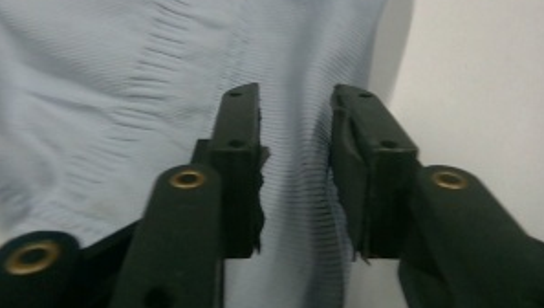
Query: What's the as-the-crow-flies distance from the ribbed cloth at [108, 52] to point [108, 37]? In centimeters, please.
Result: They're about 0.7 cm apart.
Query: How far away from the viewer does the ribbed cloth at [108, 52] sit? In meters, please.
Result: I'd say 0.161 m.
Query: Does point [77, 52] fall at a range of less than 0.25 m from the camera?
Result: yes
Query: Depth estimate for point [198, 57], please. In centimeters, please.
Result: Estimated at 15.1 cm.
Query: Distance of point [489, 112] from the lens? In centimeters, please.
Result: The camera is 14.8 cm from point [489, 112].
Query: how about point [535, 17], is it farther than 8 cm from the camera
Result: yes
